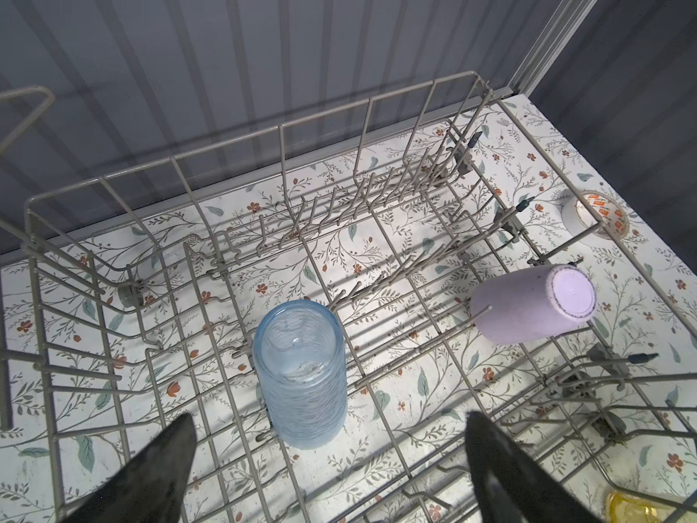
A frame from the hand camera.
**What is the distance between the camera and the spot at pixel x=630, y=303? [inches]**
Around 18.7 in.

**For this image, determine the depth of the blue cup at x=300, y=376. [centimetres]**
Close to 19.4 cm.

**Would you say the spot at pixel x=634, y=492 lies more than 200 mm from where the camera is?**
yes

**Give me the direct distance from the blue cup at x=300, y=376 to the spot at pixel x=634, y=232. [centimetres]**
62.8 cm

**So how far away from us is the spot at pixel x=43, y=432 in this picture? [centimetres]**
The spot at pixel x=43, y=432 sits about 29.9 cm away.

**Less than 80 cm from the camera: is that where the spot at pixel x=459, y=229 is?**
yes

